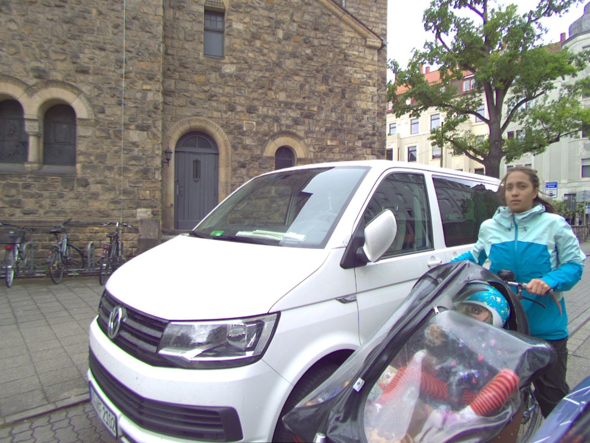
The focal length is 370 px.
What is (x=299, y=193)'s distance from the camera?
4025mm

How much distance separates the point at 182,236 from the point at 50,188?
6651mm

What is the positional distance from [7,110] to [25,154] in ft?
3.31

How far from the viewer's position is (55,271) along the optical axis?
7183mm

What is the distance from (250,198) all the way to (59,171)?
7028 mm

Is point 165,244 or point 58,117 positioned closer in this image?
point 165,244

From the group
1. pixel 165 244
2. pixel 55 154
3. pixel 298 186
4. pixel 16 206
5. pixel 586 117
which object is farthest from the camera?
pixel 586 117

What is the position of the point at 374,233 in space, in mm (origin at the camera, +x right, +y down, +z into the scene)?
(702, 105, 3284)

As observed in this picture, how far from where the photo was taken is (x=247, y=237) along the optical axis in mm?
2369

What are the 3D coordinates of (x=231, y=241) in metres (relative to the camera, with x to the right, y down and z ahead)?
(-0.40, 0.12, 2.28)

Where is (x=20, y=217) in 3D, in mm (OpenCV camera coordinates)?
(-6049, -71, 7819)

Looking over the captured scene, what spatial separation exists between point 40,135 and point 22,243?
9.75 feet

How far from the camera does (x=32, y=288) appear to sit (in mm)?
6264

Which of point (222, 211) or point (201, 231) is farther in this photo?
point (222, 211)

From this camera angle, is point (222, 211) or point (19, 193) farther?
point (19, 193)

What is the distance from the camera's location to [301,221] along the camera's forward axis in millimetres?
2701

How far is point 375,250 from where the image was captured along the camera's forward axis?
10.5 feet

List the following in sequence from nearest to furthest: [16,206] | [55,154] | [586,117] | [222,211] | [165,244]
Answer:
[165,244] → [222,211] → [16,206] → [55,154] → [586,117]

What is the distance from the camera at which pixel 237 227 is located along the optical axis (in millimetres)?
3059

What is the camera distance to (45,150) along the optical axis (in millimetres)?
8391

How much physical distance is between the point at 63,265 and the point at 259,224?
646cm

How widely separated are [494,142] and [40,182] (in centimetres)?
2796

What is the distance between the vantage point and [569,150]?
3685 centimetres
